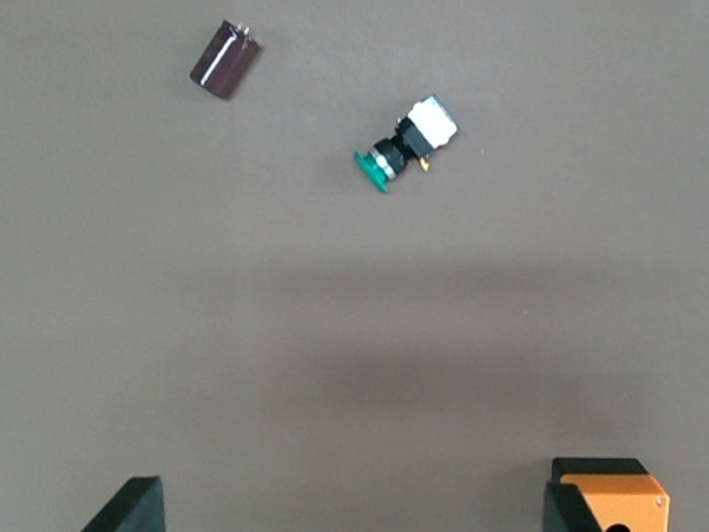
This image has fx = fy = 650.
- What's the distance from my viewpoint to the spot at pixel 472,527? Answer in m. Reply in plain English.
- The picture puts the spot at pixel 472,527 at a depth of 0.565 meters.
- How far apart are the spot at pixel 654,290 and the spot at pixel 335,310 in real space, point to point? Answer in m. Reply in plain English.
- The estimated distance from the spot at pixel 335,310 to the spot at pixel 654,290 is 0.264 meters.
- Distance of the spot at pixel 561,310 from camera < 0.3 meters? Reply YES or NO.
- NO.
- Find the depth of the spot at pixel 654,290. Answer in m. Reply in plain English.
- The spot at pixel 654,290 lies at roughly 0.517 meters from the camera.
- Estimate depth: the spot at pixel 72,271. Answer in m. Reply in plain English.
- The range from the camera to the spot at pixel 72,271 is 0.549 meters.
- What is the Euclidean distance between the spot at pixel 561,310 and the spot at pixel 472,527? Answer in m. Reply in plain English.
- Going straight from the spot at pixel 561,310 to the spot at pixel 472,527 covers 0.209 meters.
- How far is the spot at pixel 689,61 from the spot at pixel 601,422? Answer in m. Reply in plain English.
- Straight-line distance, the spot at pixel 689,61 to the spot at pixel 601,422: 0.304 meters.
